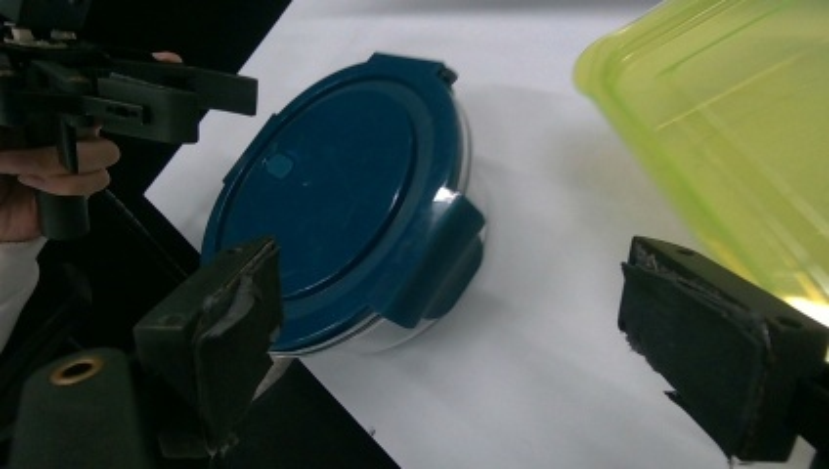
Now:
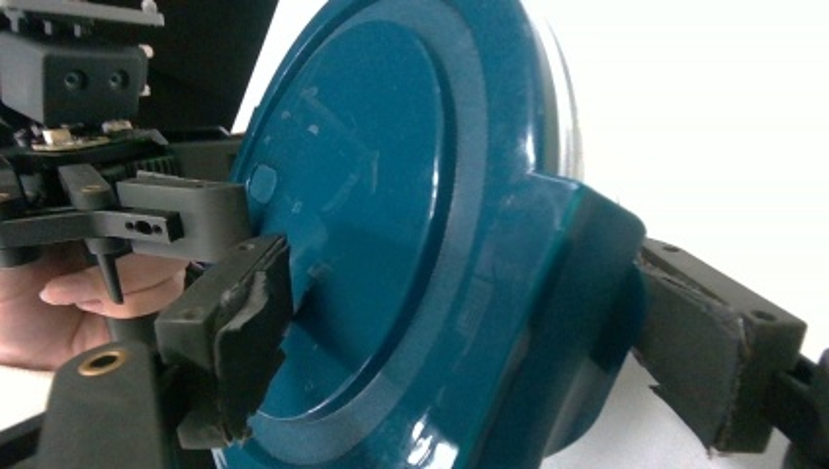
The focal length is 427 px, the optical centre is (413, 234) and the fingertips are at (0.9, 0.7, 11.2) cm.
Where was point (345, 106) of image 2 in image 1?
[350, 136]
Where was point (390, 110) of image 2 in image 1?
[381, 145]
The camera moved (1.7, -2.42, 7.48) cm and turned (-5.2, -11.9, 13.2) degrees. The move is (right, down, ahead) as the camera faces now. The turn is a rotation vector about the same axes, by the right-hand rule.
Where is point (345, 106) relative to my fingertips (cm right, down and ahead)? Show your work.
In image 1: (350, 136)
Lens distortion: small
Corrected for the turn = (350, 136) rotated by (5.2, 11.9, -13.2) degrees = (413, 103)
Shift in x = 413 − 345 = 68 px
Pixels from centre = 413 − 413 = 0 px
Depth = (focal length × move right − pixels from centre × move ahead) / shift = (427 × 1.7 − 0 × 7.48) / 68 = (725.9 − 0) / 68 = 725.9 / 68 = 10.7 cm
Right of the camera = (x − centre x) × depth / focal length = (345 − 413) × 10.7 / 427 = -1.7 cm
Down from the camera = (y − centre y) × depth / focal length = (106 − 234) × 10.7 / 427 = -3.2 cm
From the fingertips = (right, down, depth) − fingertips = (-1.7, -3.2, 10.7) − (0.9, 0.7, 11.2) = (-2.6, -3.9, -0.5) cm
Would closing now pinch that exact spot? no
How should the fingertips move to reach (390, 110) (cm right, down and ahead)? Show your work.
In image 1: (381, 145)
Lens distortion: small
Corrected for the turn = (381, 145) rotated by (5.2, 11.9, -13.2) degrees = (445, 103)
Shift in x = 445 − 390 = 55 px
Pixels from centre = 445 − 413 = 32 px
Depth = (focal length × move right − pixels from centre × move ahead) / shift = (427 × 1.7 − 32 × 7.48) / 55 = (725.9 − 239.36) / 55 = 486.54 / 55 = 8.8 cm
Right of the camera = (x − centre x) × depth / focal length = (390 − 413) × 8.8 / 427 = -0.5 cm
Down from the camera = (y − centre y) × depth / focal length = (110 − 234) × 8.8 / 427 = -2.6 cm
From the fingertips = (right, down, depth) − fingertips = (-0.5, -2.6, 8.8) − (0.9, 0.7, 11.2) = (-1.4, -3.3, -2.4) cm
Would closing now pinch that exact spot? no
